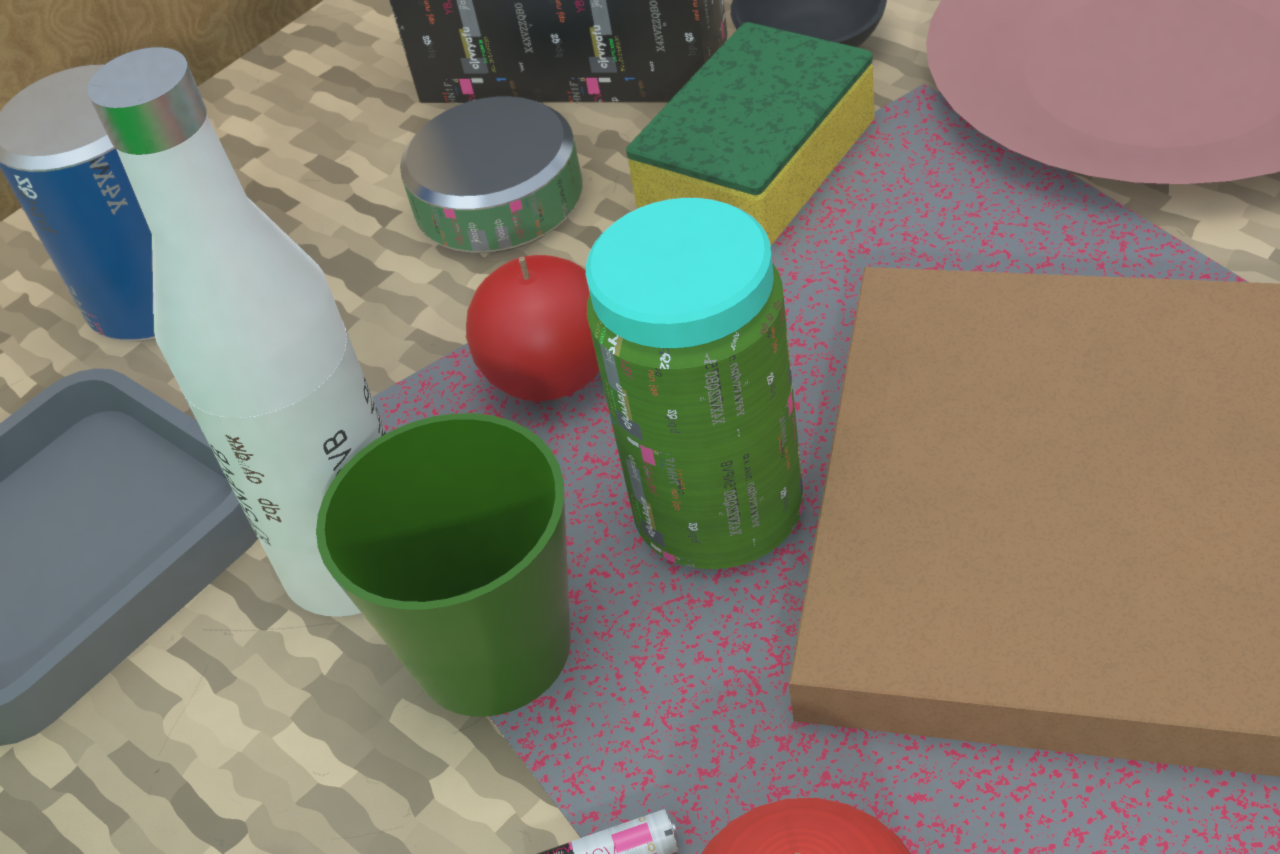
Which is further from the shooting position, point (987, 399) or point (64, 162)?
point (64, 162)

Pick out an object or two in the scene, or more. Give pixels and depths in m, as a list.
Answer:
- jar [698, 380]: 0.512 m
- sponge [757, 125]: 0.713 m

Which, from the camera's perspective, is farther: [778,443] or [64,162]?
[64,162]

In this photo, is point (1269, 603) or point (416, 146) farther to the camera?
point (416, 146)

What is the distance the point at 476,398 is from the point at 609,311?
0.596 feet

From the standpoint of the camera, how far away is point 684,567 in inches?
23.51

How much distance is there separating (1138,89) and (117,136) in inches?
19.62

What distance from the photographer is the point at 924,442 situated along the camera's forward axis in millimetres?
589

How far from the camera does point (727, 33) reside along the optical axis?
2.742ft

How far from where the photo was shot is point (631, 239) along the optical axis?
524mm

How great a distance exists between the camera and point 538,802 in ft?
1.767

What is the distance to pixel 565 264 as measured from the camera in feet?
2.118

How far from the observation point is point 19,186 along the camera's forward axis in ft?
2.198

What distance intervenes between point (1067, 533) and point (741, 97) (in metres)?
0.283

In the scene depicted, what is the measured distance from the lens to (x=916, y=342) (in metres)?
0.625

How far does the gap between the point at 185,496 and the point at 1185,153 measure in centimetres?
47.1

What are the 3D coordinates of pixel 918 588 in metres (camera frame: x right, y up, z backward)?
(0.098, -0.057, -0.544)

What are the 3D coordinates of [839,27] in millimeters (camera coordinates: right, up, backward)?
(106, 212, -821)
